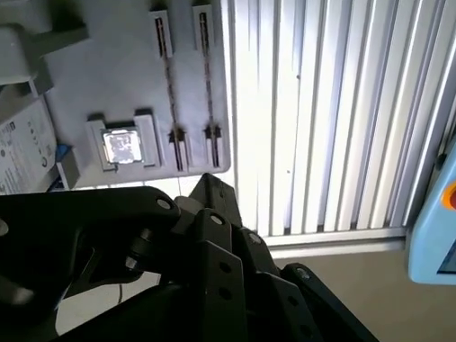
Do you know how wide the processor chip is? 35 mm
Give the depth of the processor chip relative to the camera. 349 mm
